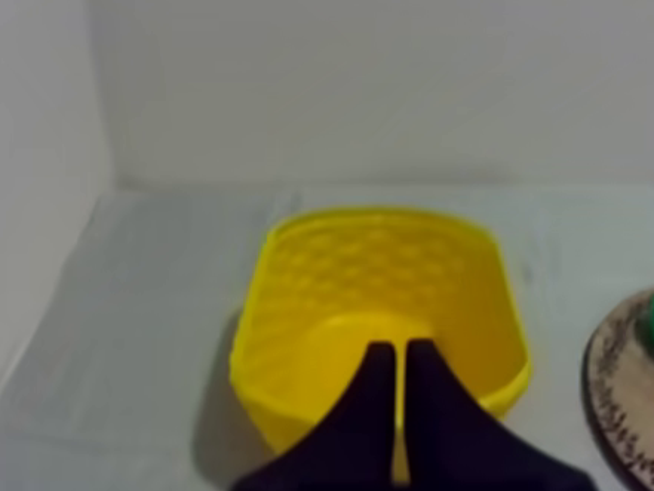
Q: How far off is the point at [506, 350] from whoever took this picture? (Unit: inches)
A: 15.0 inches
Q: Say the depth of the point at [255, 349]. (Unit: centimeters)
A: 40.7 centimeters
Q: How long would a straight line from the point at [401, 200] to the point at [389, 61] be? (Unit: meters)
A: 0.177 meters
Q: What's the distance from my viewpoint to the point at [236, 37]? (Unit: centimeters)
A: 67.0 centimeters
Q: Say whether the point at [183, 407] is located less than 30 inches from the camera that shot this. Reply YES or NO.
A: YES
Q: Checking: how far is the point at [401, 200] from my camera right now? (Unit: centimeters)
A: 72.6 centimeters
